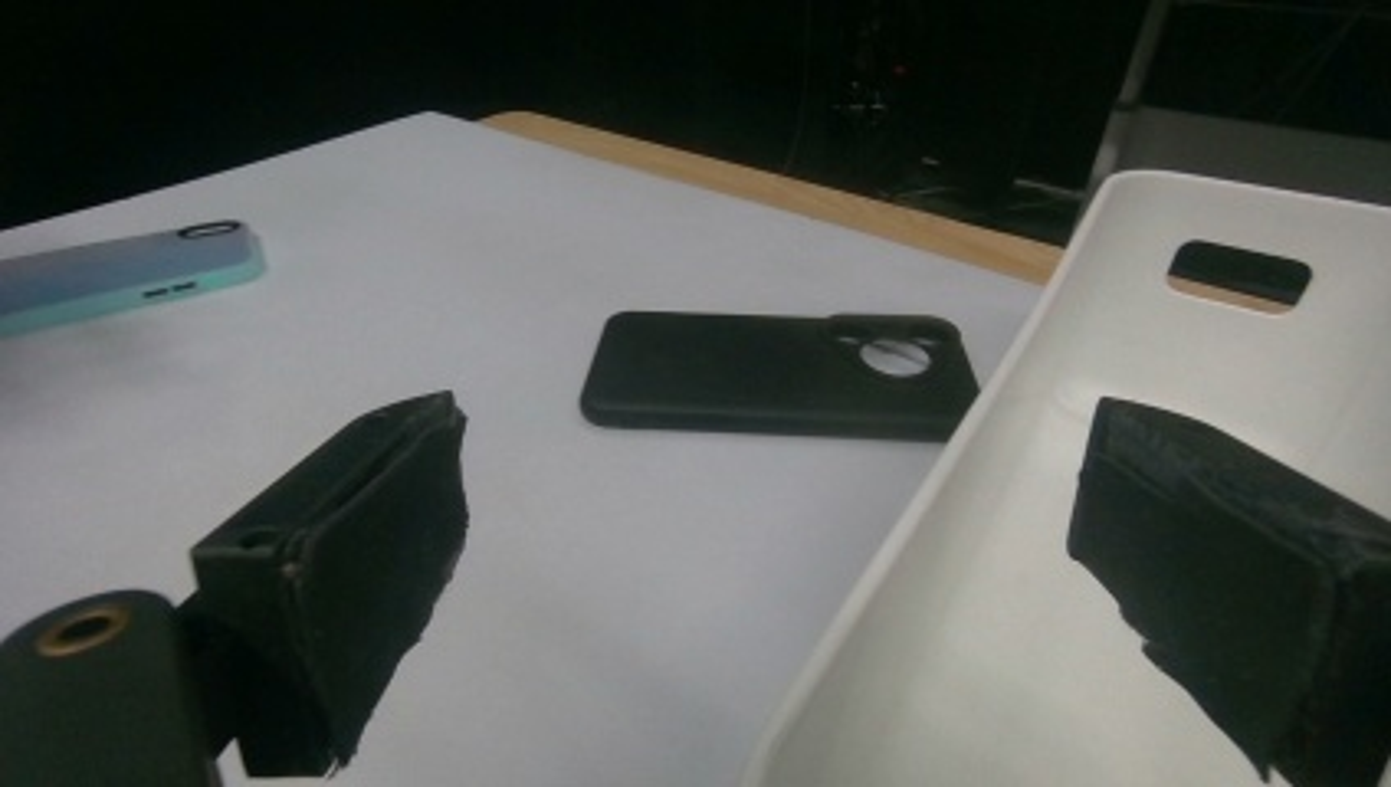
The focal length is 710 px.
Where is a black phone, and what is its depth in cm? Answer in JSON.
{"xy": [772, 375], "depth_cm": 29.9}
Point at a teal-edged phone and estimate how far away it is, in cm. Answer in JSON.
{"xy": [132, 270], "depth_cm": 38.2}
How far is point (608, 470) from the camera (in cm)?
27.0
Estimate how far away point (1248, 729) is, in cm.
6.7
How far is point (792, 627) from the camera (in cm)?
21.5
